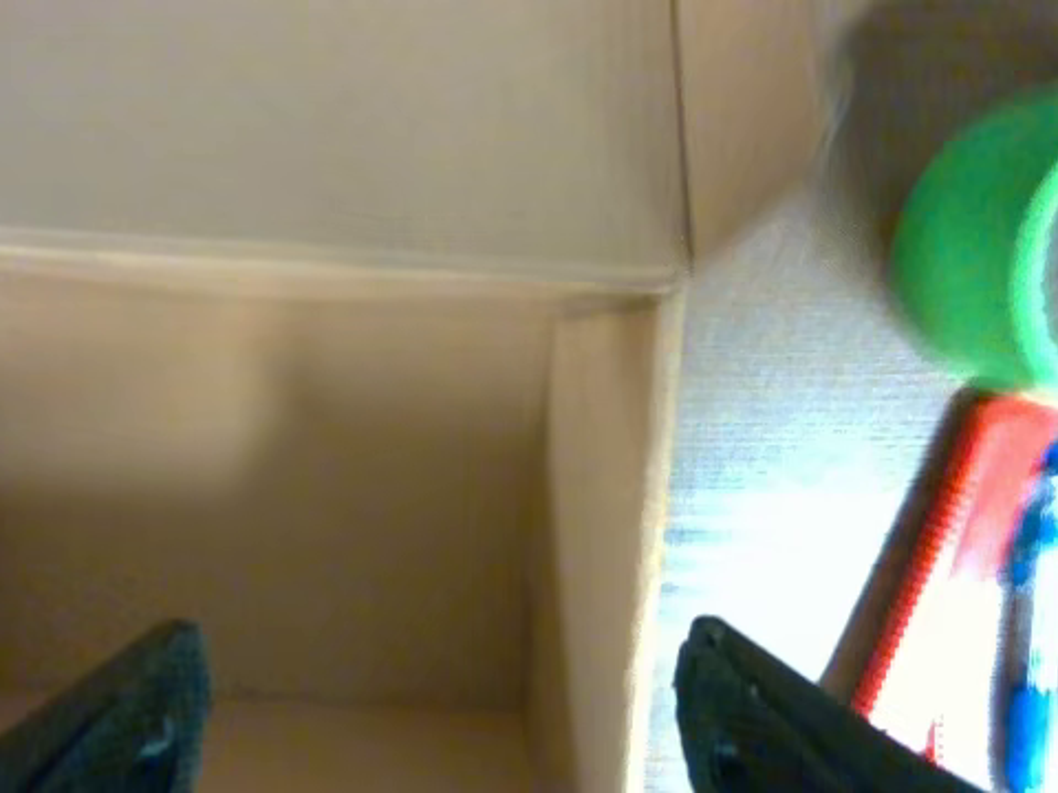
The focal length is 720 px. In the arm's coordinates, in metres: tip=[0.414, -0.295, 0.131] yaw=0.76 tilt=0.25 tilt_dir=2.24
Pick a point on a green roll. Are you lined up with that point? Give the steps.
Green roll: pixel (1026, 234)
Spot straight below the gripper: (438, 416)
Error right in the image ≈ 0.141 m
Error up in the image ≈ 0.058 m
Image right, in the arm's axes = (cos(yaw), sin(yaw)) = (cos(0.76), sin(0.76)) = (0.725, 0.689)
Image up, in the arm's axes = (-sin(yaw), cos(yaw)) = (-0.689, 0.725)
Move = error right * image right + error up * image up = 0.141 * (0.725, 0.689) + 0.058 * (-0.689, 0.725) = (0.062, 0.139) m
Goal = tip + move = (0.414, -0.295) + (0.062, 0.139) = (0.476, -0.156) m
Length of the move = sqrt(0.062^2 + 0.139^2) = 0.152 m
Lined up (within 0.02 m)? 0.152 >= 0.02, so no
